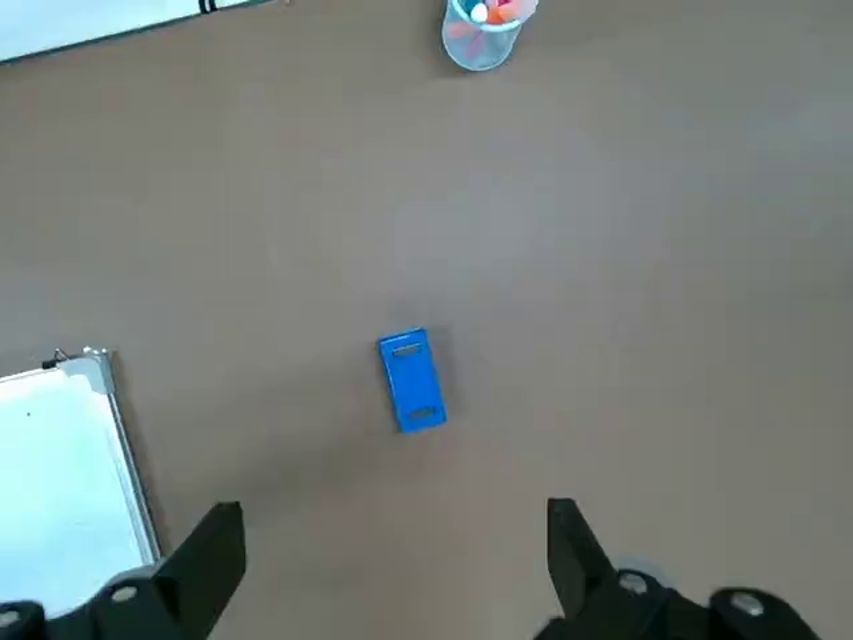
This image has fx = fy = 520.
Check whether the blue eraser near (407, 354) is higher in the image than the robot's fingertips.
yes
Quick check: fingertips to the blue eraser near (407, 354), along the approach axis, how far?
406 mm
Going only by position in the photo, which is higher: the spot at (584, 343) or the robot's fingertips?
the spot at (584, 343)
